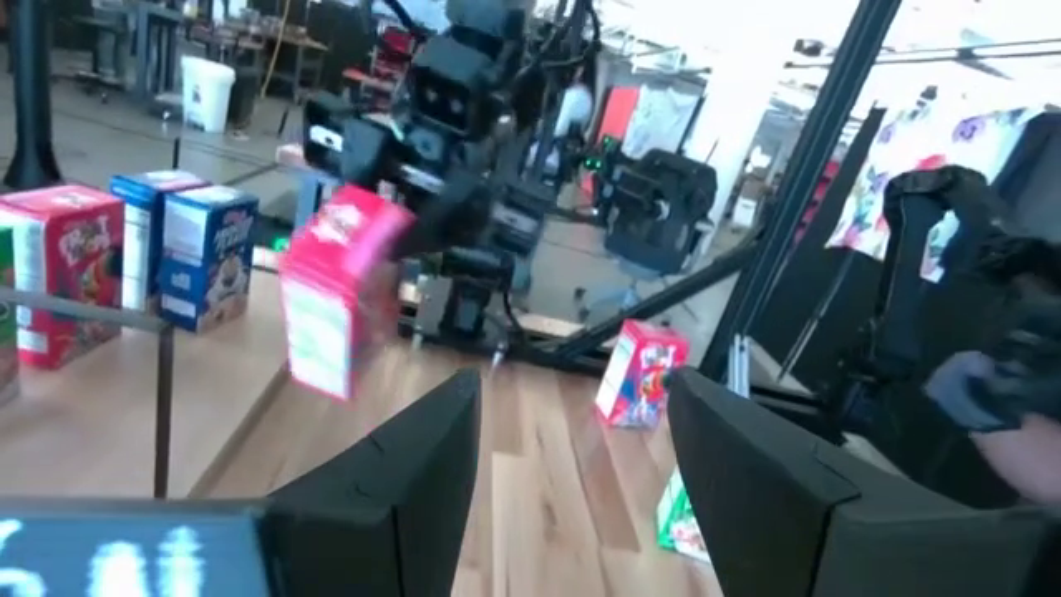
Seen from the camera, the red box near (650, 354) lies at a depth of 24.0 inches.
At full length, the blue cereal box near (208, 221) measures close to 5.3 inches.
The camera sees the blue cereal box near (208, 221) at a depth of 18.0 inches.
